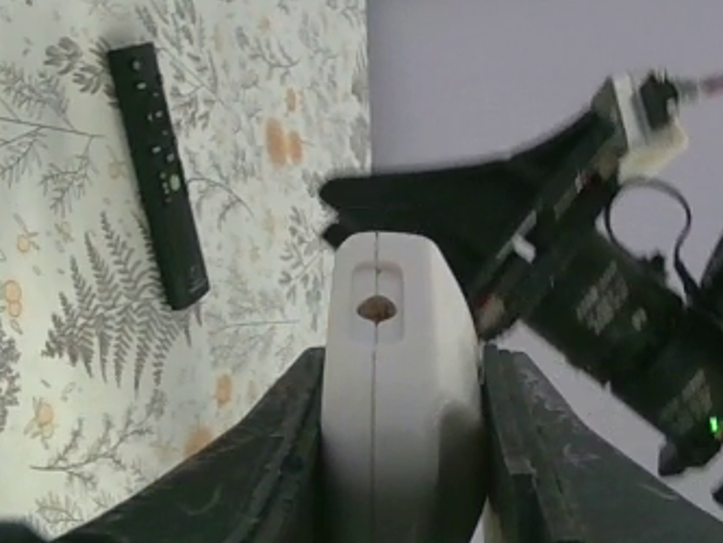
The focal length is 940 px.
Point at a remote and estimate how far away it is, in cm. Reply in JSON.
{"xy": [135, 72], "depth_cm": 51.0}
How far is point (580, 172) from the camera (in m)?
0.387
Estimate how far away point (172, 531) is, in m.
0.075
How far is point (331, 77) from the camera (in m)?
0.866
